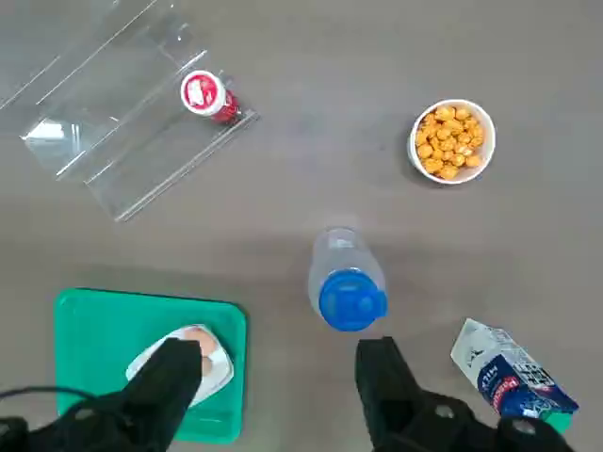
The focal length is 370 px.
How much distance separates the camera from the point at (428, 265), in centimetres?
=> 60.6 cm
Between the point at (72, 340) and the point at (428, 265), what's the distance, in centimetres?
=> 63.4 cm
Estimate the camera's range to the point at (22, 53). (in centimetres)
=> 58.4 cm
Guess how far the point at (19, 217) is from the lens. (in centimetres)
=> 62.7 cm
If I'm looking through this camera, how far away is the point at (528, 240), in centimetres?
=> 59.1 cm
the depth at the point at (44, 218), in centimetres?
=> 62.5 cm
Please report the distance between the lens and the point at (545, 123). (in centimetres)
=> 56.1 cm
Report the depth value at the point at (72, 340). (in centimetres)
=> 64.0 cm
